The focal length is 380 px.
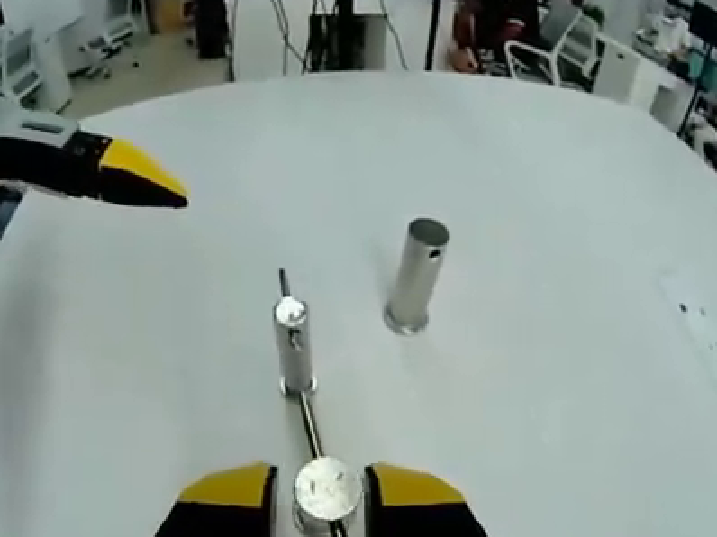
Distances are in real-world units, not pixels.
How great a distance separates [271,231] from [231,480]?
0.194 meters

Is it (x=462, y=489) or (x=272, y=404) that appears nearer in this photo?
(x=462, y=489)

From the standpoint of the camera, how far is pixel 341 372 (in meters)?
0.192

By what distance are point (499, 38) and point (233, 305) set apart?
224.7 centimetres

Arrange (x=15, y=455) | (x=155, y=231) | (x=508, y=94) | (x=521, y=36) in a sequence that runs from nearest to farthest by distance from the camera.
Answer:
(x=15, y=455), (x=155, y=231), (x=508, y=94), (x=521, y=36)

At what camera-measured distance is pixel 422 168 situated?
33.5 centimetres

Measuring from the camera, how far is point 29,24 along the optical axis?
5.089 ft

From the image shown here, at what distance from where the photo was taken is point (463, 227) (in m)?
0.281

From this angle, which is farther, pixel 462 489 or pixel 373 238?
pixel 373 238

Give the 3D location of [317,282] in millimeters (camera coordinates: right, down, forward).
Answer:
(-25, 8, 233)

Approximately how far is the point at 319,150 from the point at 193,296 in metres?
0.190

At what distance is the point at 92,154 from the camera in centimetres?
14.0

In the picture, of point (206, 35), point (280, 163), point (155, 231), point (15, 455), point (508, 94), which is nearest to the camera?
point (15, 455)

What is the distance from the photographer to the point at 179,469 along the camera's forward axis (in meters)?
0.146

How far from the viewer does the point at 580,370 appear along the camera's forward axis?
204 millimetres

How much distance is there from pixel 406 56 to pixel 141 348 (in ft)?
6.914

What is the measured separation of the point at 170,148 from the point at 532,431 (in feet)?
1.271

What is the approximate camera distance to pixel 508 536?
13.7cm

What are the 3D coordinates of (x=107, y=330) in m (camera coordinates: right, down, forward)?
(-0.151, 0.036, 0.193)

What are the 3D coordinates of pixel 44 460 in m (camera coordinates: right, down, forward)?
(-0.163, 0.100, 0.131)

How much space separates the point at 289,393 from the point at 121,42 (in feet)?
13.936

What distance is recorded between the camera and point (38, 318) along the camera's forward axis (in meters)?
0.191

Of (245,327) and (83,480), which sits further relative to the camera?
(245,327)
